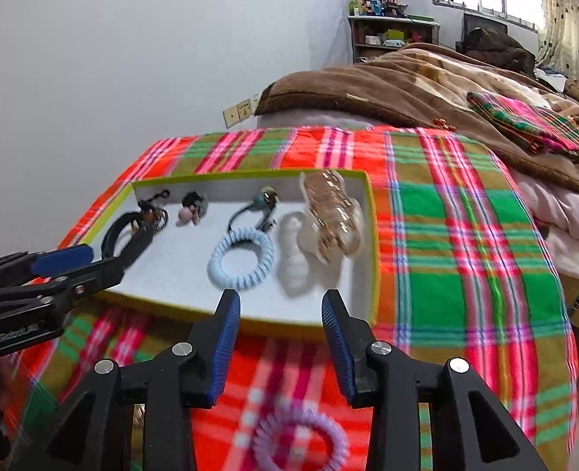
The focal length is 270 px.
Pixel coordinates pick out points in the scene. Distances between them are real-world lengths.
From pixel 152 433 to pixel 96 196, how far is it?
97.1cm

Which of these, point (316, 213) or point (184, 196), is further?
point (184, 196)

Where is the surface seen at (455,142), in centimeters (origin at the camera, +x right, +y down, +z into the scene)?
(23.7, -13.0, 30.9)

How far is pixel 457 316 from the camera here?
0.15 metres

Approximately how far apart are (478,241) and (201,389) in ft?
0.78

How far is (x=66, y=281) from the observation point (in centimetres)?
10.8

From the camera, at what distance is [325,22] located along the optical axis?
1406mm

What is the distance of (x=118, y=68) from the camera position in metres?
0.62

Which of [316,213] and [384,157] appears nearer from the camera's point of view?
[316,213]

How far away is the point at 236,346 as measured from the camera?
16.6 centimetres

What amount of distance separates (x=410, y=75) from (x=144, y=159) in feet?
2.11

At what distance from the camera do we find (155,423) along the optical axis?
47 mm

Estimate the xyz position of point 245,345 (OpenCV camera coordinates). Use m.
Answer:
(-0.029, 0.073, 0.166)

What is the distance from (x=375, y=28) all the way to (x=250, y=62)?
1.40 m

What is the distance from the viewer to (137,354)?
0.17 metres

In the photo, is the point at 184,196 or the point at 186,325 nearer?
the point at 186,325

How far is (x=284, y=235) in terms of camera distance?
231 mm
